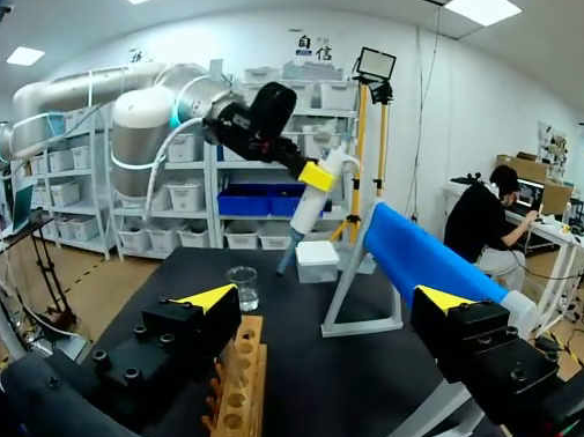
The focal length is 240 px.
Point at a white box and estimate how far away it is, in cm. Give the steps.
Location: (316, 257)
Edge pixels: (297, 262), (338, 262)
Size in pixels = 338 - 297 = 41 px
Actual size ~ 10.2 cm
Depth = focal length * actual size / size in pixels = 240 * 10.2 / 41 = 59.7 cm
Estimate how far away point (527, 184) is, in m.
1.501
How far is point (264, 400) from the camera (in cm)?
26.5
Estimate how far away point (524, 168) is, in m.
2.460
